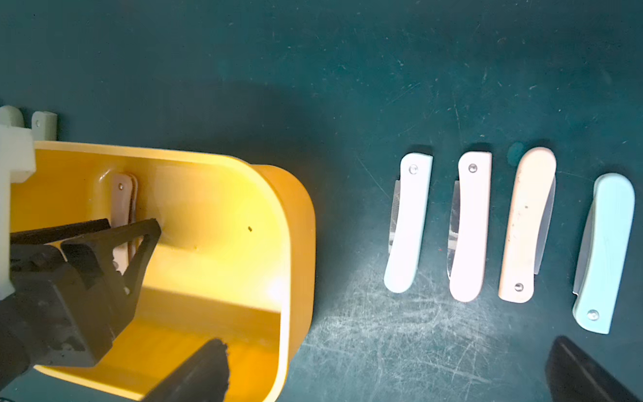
At what distance from the camera does point (56, 302) appear?
a. 0.079 metres
b. 0.048 metres
c. 0.130 metres
d. 0.215 metres
Answer: d.
How far does point (355, 394) lie from the point of view of this shot?
a. 0.274 metres
b. 0.129 metres
Answer: a.
How much distance separates the camera from point (368, 203)?
a. 1.008 metres
b. 0.248 metres
c. 0.632 metres
d. 0.396 metres
Answer: b.
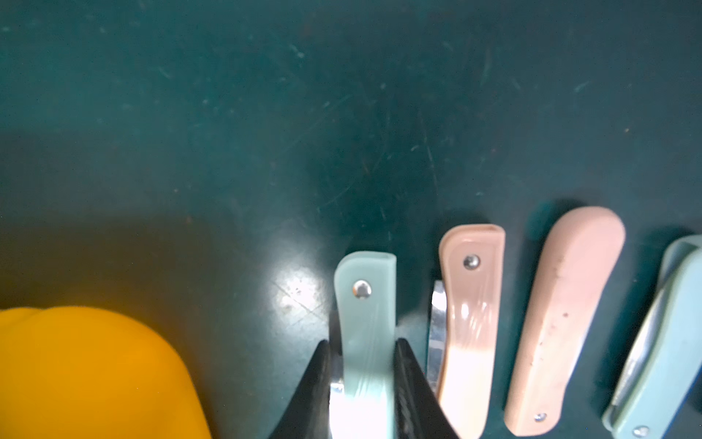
At what distance from the camera does point (621, 121) appear?
a. 0.083 metres
b. 0.050 metres
c. 0.031 metres
d. 0.019 metres
Answer: a.
How far does point (438, 277) lie from the point of view of this shot?
a. 0.142 metres
b. 0.287 metres
c. 0.100 metres
d. 0.202 metres
Answer: c.
How much distance separates the camera from point (394, 356)?
a. 0.140 metres
b. 0.211 metres
c. 0.093 metres
d. 0.062 metres
Answer: c.
